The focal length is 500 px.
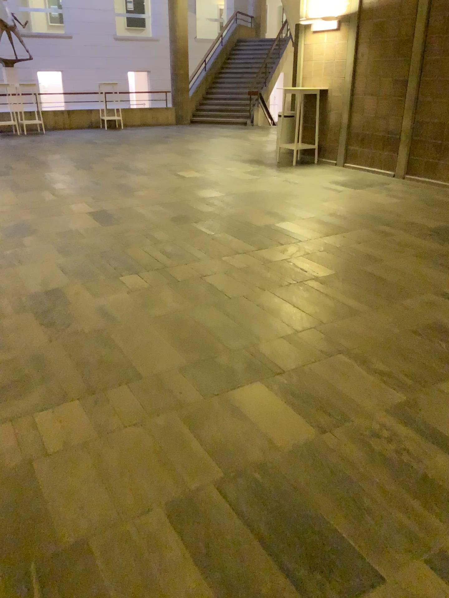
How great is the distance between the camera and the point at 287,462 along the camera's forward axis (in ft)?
6.19

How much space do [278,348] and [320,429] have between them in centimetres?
69

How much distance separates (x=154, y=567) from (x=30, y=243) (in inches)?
137

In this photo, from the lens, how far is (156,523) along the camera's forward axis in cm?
163

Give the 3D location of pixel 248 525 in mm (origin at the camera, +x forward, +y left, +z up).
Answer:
(1620, -79, -761)

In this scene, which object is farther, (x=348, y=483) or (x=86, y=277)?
(x=86, y=277)

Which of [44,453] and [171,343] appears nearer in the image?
[44,453]

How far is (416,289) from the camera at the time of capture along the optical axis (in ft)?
11.3

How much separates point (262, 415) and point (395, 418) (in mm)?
575

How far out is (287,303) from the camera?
3.21m

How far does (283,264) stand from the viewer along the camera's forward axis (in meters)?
3.90

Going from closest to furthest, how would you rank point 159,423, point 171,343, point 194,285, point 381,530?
point 381,530 < point 159,423 < point 171,343 < point 194,285

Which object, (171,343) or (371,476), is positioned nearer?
(371,476)

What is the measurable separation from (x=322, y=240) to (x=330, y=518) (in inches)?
123

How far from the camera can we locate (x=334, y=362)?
8.42ft

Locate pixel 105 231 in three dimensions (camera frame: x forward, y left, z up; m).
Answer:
(4.68, 1.11, 0.58)

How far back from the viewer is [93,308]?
3.13 meters

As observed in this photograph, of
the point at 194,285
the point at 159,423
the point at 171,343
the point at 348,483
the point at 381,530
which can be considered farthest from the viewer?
the point at 194,285

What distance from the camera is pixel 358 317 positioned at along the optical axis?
9.94ft

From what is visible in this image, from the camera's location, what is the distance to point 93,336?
110 inches

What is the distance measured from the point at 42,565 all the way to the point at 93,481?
13.8 inches

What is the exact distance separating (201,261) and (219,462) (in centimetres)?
224

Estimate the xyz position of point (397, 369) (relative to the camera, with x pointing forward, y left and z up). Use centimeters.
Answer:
(250, -88, -39)
